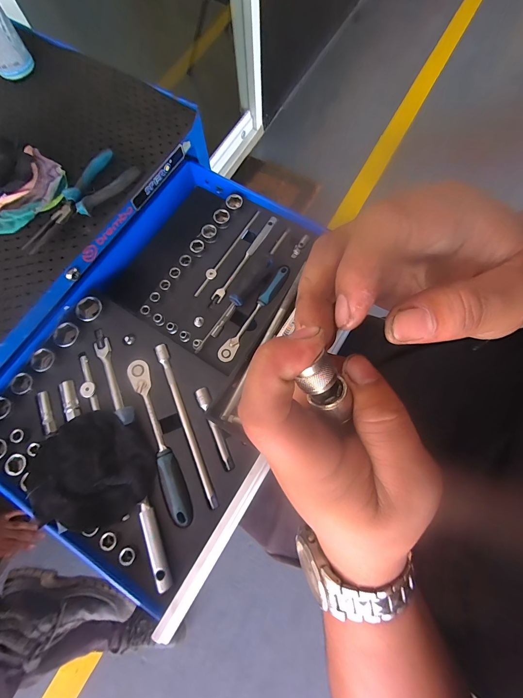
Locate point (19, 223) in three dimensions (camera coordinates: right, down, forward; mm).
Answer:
(-350, -181, 438)

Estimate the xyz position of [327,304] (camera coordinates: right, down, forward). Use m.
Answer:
(0.030, -0.021, 0.139)

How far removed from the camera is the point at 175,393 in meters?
0.457

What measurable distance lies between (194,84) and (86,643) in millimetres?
2632

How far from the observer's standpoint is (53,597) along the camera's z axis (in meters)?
0.691

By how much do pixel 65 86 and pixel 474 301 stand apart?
0.721m

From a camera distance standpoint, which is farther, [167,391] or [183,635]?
[183,635]

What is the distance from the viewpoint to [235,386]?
41.7 cm

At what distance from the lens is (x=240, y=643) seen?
1095mm

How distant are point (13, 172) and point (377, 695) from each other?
2.166 feet

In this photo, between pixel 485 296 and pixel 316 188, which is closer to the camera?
pixel 485 296

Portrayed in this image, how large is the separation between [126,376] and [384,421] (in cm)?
42.2

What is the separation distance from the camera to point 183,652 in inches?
42.65

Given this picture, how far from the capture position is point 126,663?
3.437 feet

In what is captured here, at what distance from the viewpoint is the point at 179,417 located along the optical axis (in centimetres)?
44.7

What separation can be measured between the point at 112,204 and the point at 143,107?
197mm

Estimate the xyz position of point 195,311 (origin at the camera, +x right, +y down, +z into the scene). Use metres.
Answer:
(-0.107, -0.060, 0.490)

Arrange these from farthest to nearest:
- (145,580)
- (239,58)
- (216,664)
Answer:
(239,58)
(216,664)
(145,580)

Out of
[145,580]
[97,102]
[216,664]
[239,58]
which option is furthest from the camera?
[239,58]

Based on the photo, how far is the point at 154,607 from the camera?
375mm

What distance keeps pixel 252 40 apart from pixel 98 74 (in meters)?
1.269

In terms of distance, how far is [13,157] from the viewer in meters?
0.431
